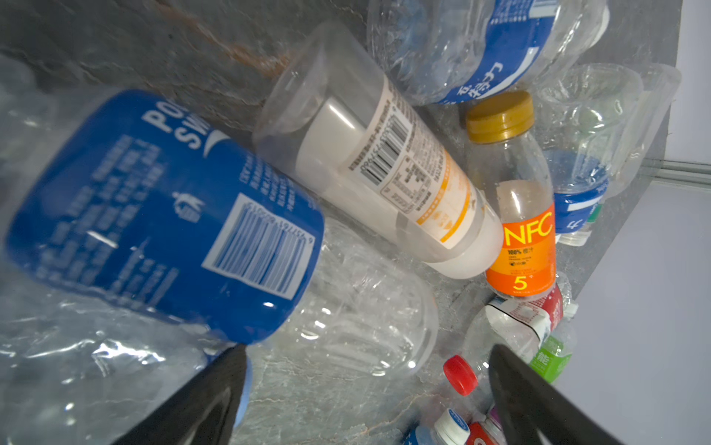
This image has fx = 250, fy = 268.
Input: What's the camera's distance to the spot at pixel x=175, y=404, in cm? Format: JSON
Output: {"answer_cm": 6.6}
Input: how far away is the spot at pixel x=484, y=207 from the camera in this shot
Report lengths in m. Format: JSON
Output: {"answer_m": 0.150}
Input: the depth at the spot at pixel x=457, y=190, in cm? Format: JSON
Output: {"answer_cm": 12.5}
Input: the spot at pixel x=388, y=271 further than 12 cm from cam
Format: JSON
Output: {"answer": true}
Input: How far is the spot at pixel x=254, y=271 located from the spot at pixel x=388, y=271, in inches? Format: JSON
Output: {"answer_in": 5.3}
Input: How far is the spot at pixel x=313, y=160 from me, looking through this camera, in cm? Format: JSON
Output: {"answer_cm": 9.0}
